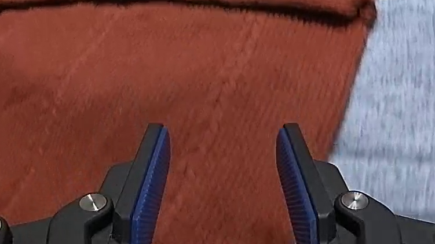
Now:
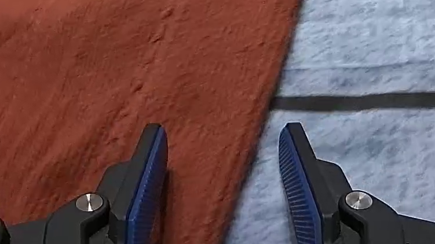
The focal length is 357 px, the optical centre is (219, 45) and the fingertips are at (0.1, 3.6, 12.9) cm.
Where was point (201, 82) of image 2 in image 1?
[235, 206]
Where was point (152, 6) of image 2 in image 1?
[186, 109]
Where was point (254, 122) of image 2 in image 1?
out of view
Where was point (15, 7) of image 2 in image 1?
[32, 64]
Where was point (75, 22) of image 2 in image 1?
[103, 108]
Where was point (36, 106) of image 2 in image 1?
[58, 186]
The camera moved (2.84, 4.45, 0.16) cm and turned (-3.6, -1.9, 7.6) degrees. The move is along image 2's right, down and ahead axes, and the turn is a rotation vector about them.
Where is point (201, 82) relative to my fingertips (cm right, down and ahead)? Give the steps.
In image 1: (235, 206)
Lens distortion: too large to triangulate
Depth ≈ 14.7 cm
Right of the camera = (x - centre x) · depth / focal length = (201 - 219) · 14.7 / 357 = -0.7 cm
Down from the camera = (y - centre y) · depth / focal length = (82 - 45) · 14.7 / 357 = 1.5 cm
Offset = (right, down, depth) - fingertips = (-0.7, 1.5, 14.7) - (0.1, 3.6, 12.9) = (-0.8, -2.1, 1.8) cm
Between the fingers? no
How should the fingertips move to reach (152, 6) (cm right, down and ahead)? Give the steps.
In image 1: (186, 109)
Lens distortion: small
Corrected for the turn = (186, 109) rotated by (3.6, 1.9, -7.6) degrees = (205, 89)
Shift in y = 89 - 6 = 83 px
Pixels from centre = 89 - 45 = 44 px
Depth = (focal length · move down - pixels from centre · move ahead) / shift = (357 · 4.45 - 44 · 0.16) / 83 = (1588.65 - 7.04) / 83 = 1581.61 / 83 = 19.1 cm
Right of the camera = (x - centre x) · depth / focal length = (152 - 219) · 19.1 / 357 = -3.6 cm
Down from the camera = (y - centre y) · depth / focal length = (6 - 45) · 19.1 / 357 = -2.1 cm
Offset = (right, down, depth) - fingertips = (-3.6, -2.1, 19.1) - (0.1, 3.6, 12.9) = (-3.7, -5.7, 6.2) cm
Between the fingers? no
